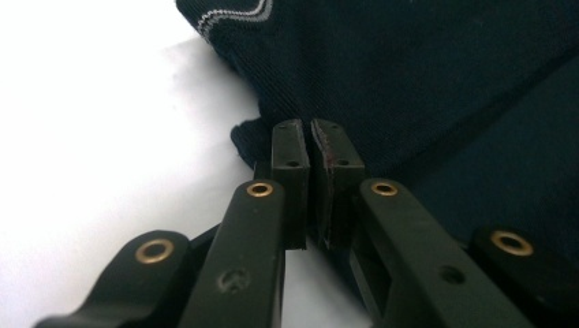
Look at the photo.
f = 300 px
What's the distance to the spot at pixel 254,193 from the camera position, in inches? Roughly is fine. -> Somewhere near 3 in.
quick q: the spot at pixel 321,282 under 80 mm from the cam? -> no
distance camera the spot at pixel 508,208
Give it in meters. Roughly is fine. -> That's 0.16 m.
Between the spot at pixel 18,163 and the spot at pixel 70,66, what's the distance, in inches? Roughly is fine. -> About 2 in, straight-line.
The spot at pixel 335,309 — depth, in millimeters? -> I'd estimate 121 mm.
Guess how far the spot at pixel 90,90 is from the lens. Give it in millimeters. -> Its depth is about 152 mm.
